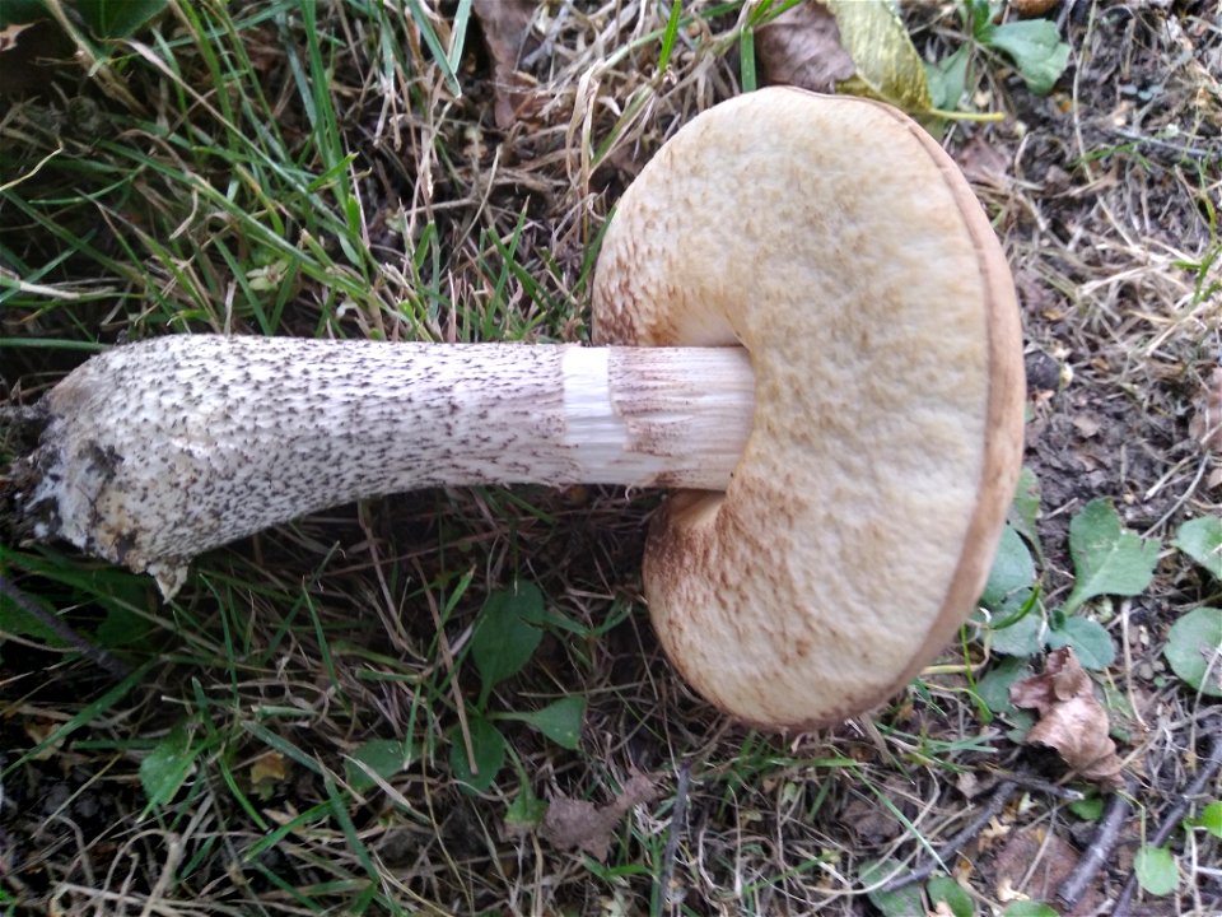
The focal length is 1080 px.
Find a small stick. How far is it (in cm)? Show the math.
Location: (957, 838)
Endpoints: (878, 890), (1017, 786)
Span in pixels = sqrt((1017 - 878)^2 + (890 - 786)^2) = 174 px
Physical span: about 3.2 cm
Depth = focal length * physical span / span in pixels = 1080 * 3.2 / 174 = 19.9 cm
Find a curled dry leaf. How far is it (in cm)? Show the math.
Location: (1069, 717)
Endpoints: (1044, 666), (1109, 785)
Span in pixels = sqrt((1109 - 1044)^2 + (785 - 666)^2) = 136 px
Physical span: about 2.5 cm
Depth = focal length * physical span / span in pixels = 1080 * 2.5 / 136 = 19.9 cm
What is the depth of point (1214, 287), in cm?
21.8
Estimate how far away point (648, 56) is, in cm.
22.1
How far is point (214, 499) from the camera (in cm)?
17.2
